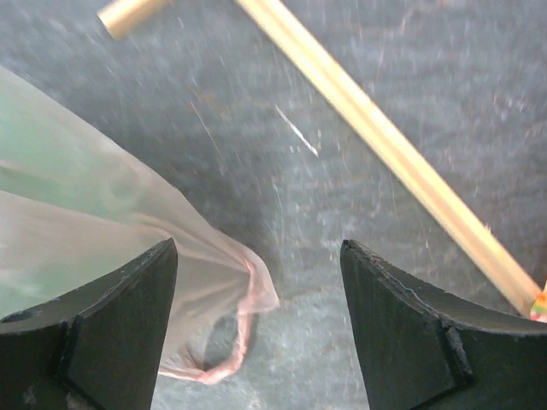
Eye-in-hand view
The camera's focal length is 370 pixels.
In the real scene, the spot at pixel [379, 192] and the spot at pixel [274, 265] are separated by 13.5 cm, point to point.
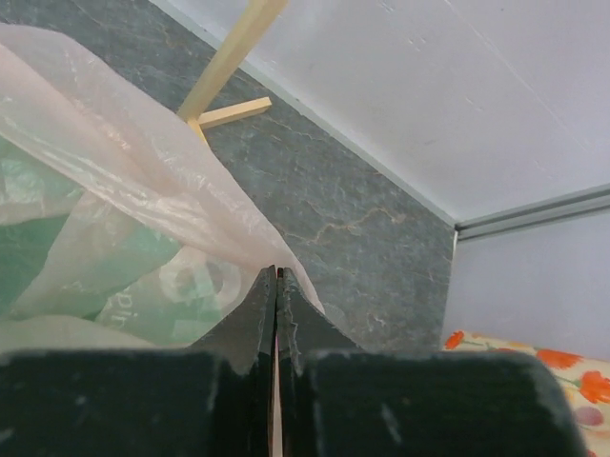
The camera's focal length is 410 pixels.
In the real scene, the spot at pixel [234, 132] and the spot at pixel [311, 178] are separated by 12.7 cm, point to point.
